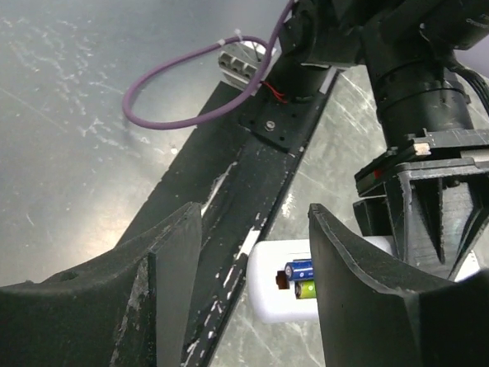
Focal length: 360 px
Looking at the gripper, is the slim battery @ column 298, row 268 off to its left or its right?
A) left B) right
B)
